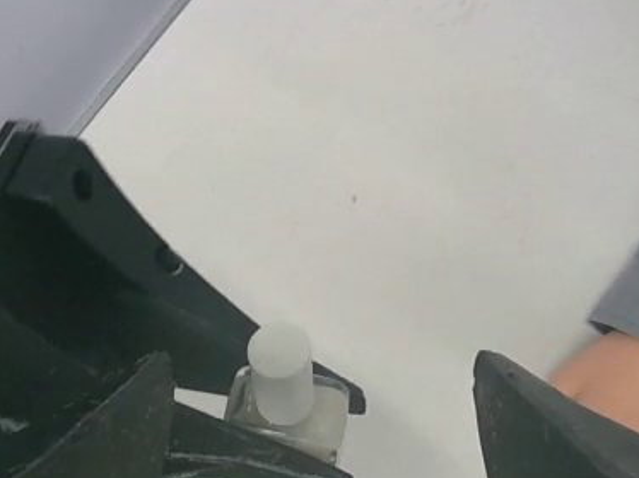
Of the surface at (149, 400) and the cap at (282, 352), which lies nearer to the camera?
The surface at (149, 400).
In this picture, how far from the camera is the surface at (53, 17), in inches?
27.4 in.
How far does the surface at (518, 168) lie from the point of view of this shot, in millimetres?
505 mm.
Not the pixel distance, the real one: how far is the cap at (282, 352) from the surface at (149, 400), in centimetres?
4.2 cm.
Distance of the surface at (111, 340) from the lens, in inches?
7.6 in.
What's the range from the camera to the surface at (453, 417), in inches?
17.4 in.
